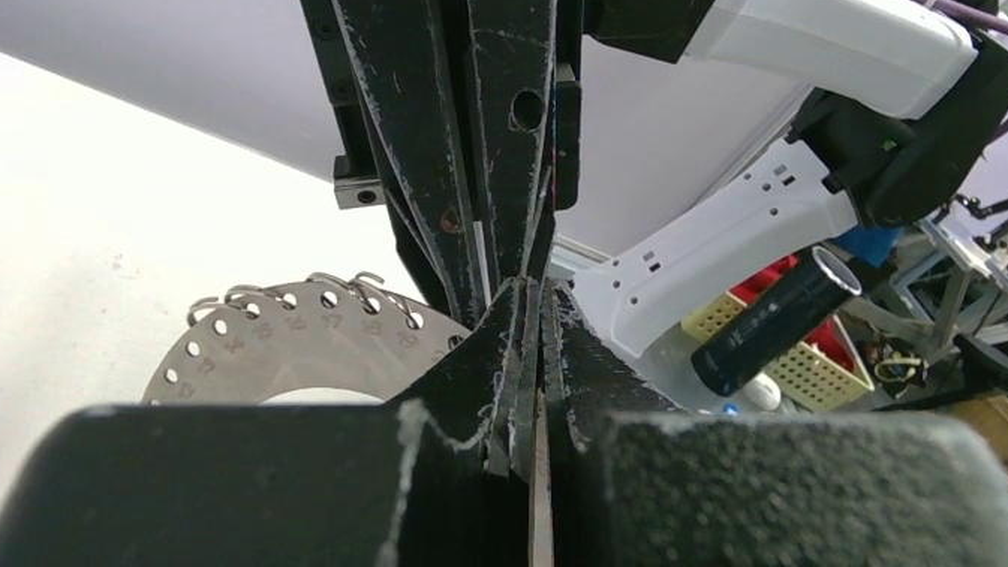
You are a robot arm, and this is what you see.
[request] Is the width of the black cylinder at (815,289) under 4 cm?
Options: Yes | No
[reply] No
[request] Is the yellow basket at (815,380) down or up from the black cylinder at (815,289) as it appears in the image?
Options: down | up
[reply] down
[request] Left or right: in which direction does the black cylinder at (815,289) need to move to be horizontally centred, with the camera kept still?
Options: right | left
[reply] left
